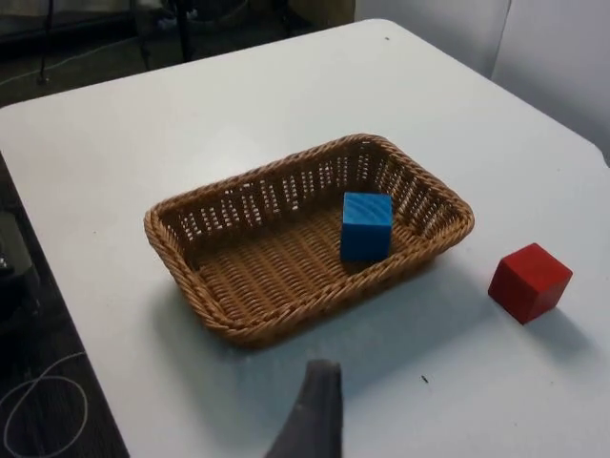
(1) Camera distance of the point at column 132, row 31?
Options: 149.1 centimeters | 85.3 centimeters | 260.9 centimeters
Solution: 260.9 centimeters
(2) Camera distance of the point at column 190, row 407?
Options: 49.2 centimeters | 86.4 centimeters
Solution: 49.2 centimeters
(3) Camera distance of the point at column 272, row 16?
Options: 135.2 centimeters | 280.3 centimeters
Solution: 280.3 centimeters
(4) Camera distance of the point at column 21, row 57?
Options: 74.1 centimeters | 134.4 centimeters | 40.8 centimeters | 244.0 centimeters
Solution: 244.0 centimeters
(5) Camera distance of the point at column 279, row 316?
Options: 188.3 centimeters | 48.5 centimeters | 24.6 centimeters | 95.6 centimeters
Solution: 48.5 centimeters
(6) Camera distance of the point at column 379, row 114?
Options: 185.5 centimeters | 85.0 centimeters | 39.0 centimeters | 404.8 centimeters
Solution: 85.0 centimeters
